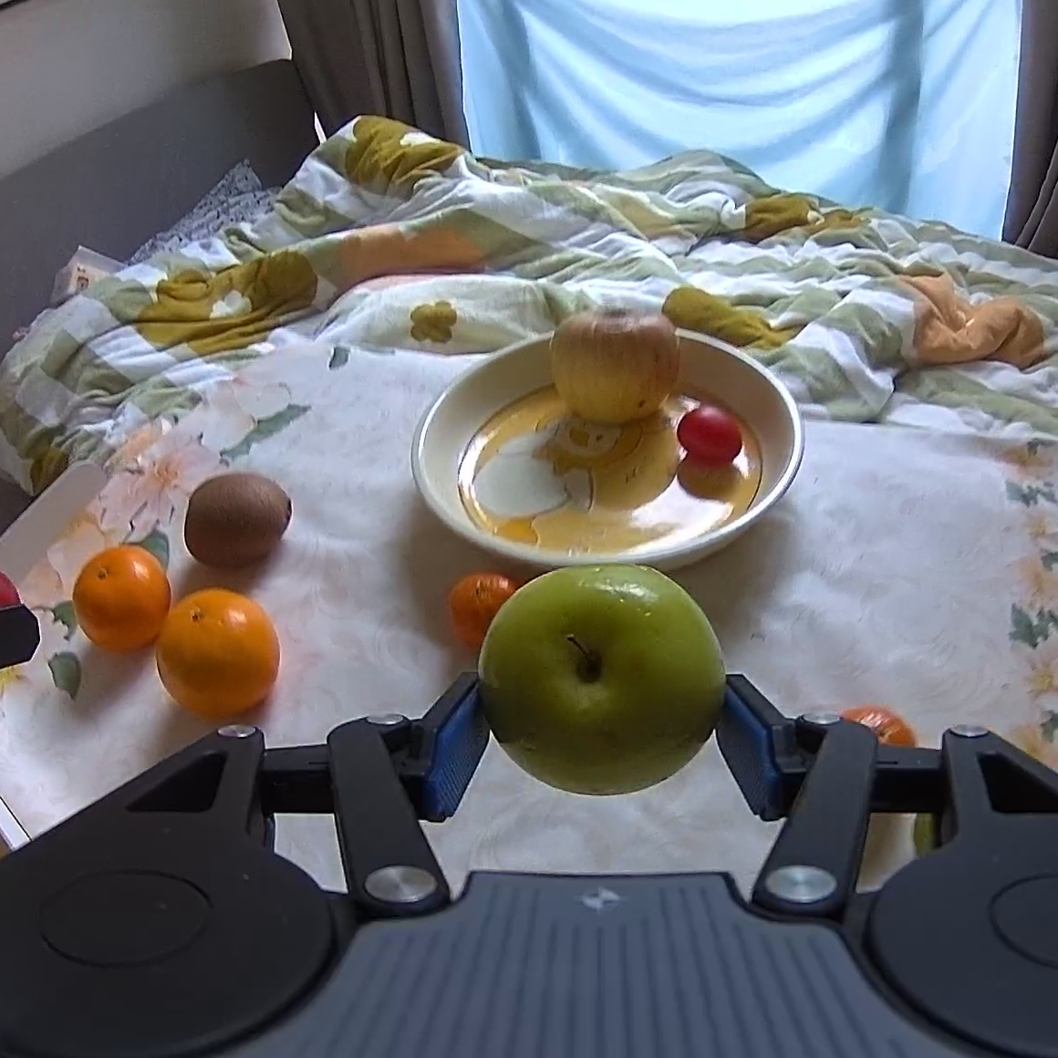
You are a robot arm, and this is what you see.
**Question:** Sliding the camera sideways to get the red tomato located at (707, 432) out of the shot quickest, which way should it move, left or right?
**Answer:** left

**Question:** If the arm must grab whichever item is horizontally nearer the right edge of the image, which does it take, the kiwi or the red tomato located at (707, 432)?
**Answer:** the red tomato

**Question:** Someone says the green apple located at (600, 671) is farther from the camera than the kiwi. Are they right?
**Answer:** no

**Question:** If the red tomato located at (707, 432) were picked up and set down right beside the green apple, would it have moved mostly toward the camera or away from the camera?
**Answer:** toward the camera

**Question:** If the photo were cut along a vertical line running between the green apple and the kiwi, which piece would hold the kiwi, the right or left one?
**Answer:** left

